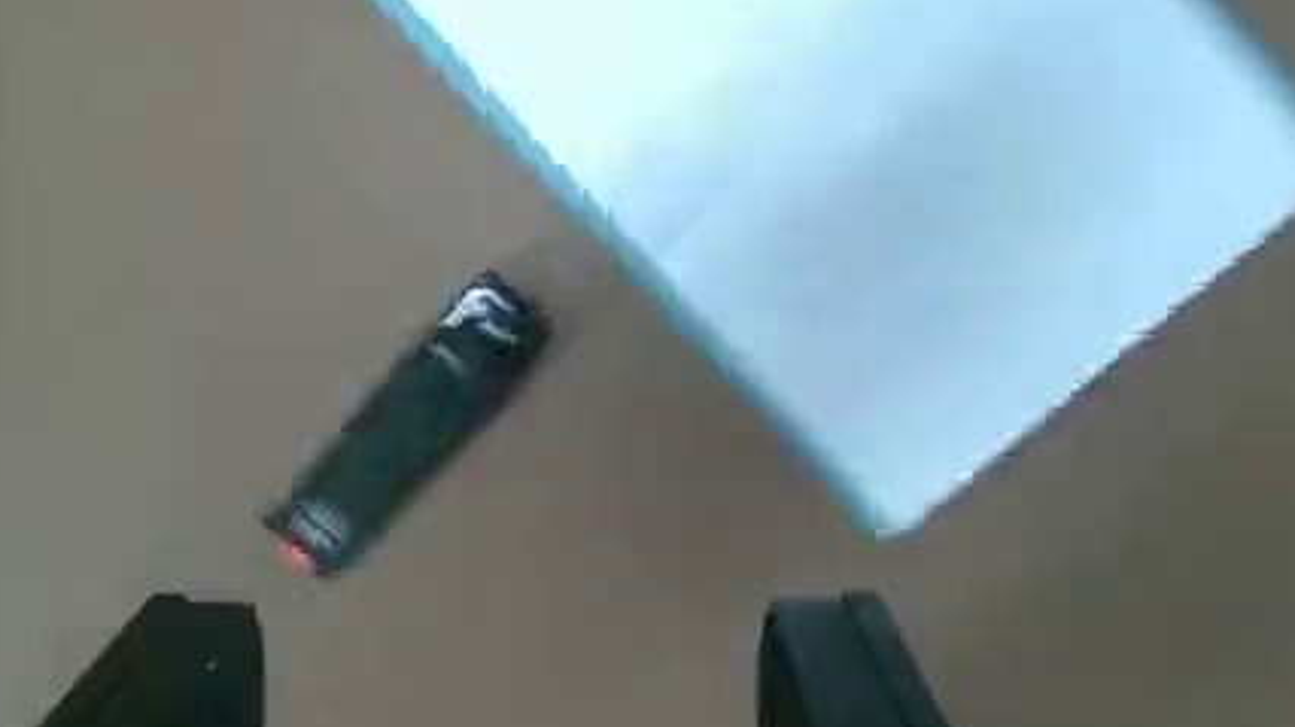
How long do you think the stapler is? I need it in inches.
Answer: About 5 inches
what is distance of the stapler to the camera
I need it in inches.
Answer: About 16 inches
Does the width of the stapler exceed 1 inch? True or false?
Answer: True
